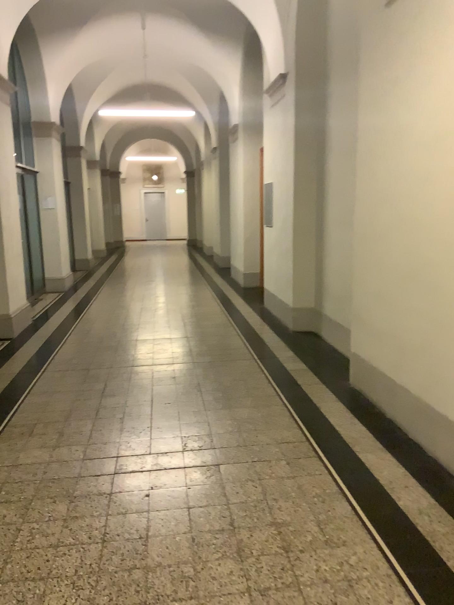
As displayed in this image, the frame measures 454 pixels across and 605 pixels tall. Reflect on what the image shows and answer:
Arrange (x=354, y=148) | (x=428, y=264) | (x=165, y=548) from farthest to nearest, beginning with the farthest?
(x=354, y=148)
(x=428, y=264)
(x=165, y=548)

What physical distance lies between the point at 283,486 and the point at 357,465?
49 cm

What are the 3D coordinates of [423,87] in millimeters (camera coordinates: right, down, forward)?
(1134, -1199, 2891)

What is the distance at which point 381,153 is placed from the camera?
3490mm

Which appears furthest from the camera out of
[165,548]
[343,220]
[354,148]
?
[343,220]

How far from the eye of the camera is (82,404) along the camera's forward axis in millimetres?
3854

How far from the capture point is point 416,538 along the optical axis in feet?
7.36

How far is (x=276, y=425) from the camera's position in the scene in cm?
346

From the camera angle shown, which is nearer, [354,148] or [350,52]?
[350,52]

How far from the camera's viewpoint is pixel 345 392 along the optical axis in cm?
403

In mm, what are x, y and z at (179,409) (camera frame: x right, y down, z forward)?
(-346, 844, 3754)

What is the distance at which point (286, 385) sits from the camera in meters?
4.23

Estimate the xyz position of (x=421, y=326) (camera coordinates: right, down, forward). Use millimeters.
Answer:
(1183, 184, 3053)

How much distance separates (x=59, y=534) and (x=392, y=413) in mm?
2287

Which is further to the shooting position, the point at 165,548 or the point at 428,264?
the point at 428,264

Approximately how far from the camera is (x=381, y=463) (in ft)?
9.51

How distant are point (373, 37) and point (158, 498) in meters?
3.31

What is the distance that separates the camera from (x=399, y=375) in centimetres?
339

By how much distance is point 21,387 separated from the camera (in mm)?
4258

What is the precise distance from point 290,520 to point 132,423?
148 centimetres

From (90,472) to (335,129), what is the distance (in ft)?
12.3

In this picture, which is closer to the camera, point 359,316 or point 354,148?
point 359,316

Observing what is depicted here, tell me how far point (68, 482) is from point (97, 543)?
1.93 ft
